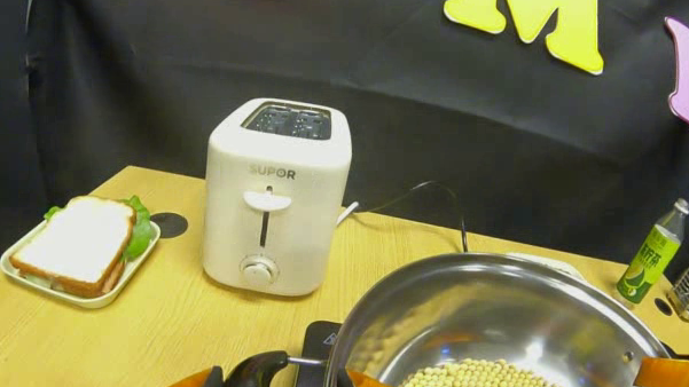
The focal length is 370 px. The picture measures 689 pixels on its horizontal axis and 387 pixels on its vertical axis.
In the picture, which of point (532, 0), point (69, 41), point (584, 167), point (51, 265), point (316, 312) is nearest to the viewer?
point (51, 265)

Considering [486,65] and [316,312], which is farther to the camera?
[486,65]

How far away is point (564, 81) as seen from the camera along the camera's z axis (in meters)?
0.58

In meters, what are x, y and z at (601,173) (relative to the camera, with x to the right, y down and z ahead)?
(0.528, -0.058, 0.613)

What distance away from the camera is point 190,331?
25.2 centimetres

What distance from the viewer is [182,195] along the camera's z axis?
0.46m

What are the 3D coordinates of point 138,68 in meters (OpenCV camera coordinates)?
(-0.319, -0.238, 0.488)

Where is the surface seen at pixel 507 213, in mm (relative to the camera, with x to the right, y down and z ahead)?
(320, 38, 668)

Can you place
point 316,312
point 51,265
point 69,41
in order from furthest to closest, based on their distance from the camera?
point 69,41 → point 316,312 → point 51,265

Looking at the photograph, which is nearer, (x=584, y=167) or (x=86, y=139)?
(x=86, y=139)

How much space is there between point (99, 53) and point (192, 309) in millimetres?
502

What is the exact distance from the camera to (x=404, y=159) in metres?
0.61

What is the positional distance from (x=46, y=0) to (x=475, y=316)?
774 mm

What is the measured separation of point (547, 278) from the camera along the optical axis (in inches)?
10.14

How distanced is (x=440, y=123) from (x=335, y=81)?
0.625ft

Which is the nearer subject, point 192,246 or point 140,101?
point 192,246

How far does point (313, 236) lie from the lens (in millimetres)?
298

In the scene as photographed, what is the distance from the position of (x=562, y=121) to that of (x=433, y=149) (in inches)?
10.88

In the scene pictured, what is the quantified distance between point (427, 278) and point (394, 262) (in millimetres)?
198

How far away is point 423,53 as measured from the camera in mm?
555

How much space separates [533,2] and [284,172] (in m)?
0.61

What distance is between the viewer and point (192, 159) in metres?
0.56

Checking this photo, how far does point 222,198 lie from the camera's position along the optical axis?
277 mm
